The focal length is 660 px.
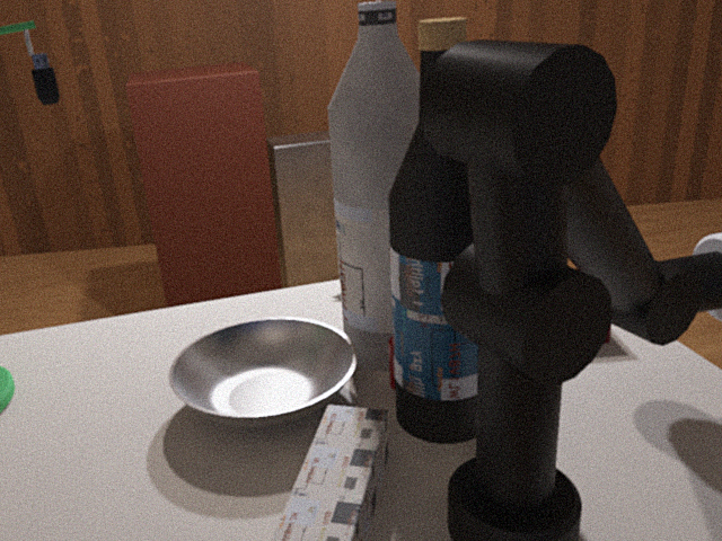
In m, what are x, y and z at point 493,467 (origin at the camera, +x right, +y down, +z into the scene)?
(0.076, 0.113, 0.386)

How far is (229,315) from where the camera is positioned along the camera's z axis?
2.383ft

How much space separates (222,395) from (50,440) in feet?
0.473

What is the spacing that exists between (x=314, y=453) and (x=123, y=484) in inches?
5.94

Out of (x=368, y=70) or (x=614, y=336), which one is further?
(x=614, y=336)

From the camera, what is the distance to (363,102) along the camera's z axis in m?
0.517

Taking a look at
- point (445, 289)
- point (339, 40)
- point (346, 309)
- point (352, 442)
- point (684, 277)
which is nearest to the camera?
point (445, 289)

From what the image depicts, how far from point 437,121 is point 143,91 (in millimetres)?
1519

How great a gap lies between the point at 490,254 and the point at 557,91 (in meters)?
0.086

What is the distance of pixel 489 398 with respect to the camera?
1.218 ft

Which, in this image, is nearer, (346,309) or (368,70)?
(368,70)

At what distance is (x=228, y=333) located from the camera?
618mm

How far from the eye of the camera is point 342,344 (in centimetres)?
59.0

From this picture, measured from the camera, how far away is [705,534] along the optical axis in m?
0.421

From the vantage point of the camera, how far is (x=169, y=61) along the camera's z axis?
263.1 centimetres

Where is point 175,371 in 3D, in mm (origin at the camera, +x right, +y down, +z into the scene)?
(-157, 86, 555)

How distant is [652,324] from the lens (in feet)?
1.655
